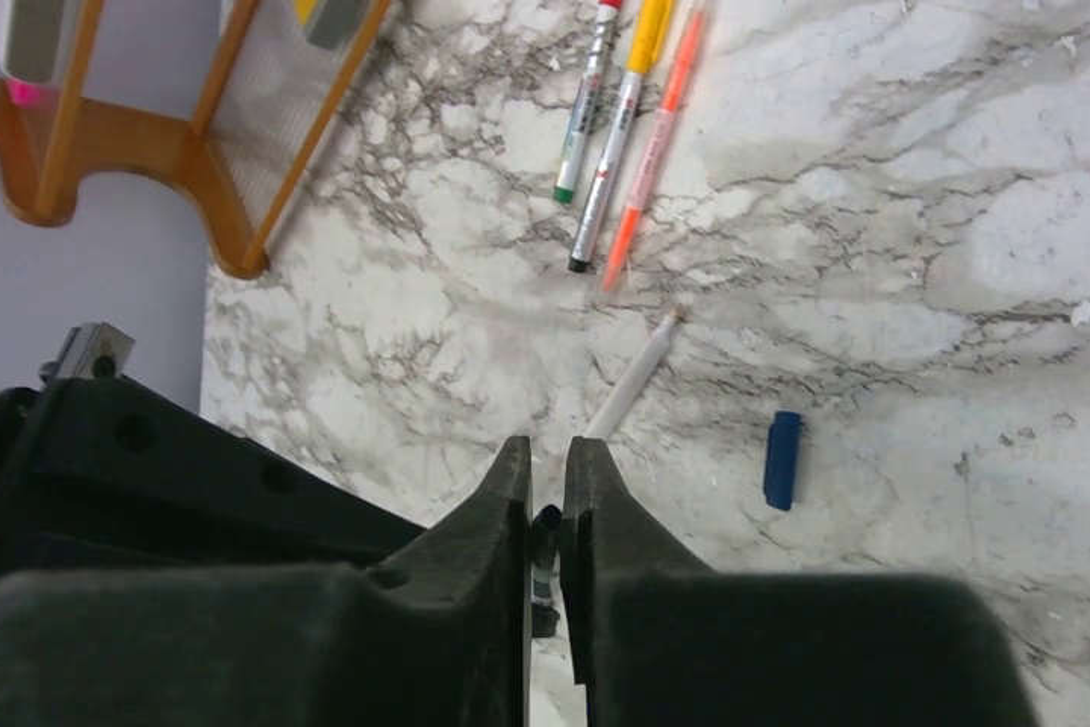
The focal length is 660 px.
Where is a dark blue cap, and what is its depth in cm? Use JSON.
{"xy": [786, 424], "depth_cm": 28.0}
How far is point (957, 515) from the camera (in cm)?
24.7
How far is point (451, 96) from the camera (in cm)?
42.0
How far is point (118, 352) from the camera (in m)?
0.15
